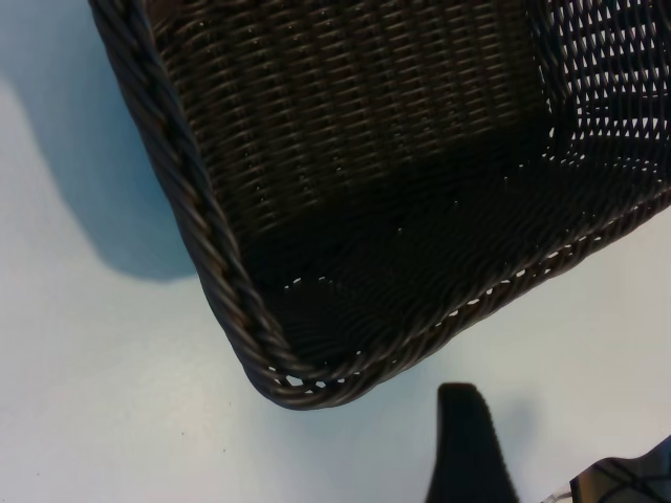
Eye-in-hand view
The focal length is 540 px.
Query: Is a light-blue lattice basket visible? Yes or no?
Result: No.
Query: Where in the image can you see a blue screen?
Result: I don't see any blue screen in this image.
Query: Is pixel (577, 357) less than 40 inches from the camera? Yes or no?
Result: Yes.
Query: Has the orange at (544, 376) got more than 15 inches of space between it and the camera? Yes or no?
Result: This photo doesn't show any orange.
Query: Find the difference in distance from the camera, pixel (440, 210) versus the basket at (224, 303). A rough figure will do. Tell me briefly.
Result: 6 inches, approximately.
